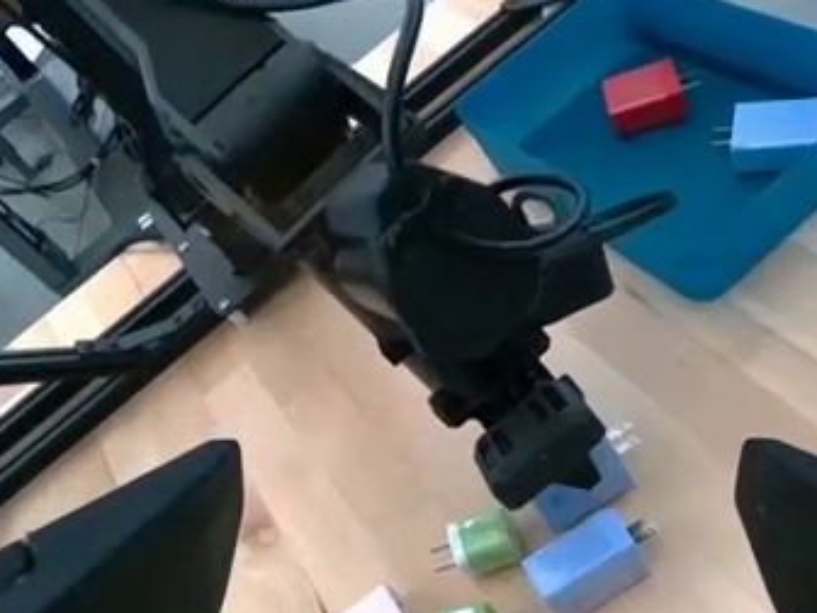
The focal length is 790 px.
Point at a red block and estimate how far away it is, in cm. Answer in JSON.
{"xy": [643, 91], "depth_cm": 60.2}
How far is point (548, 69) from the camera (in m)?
0.653
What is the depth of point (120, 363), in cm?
65.5
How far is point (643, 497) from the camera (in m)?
0.452
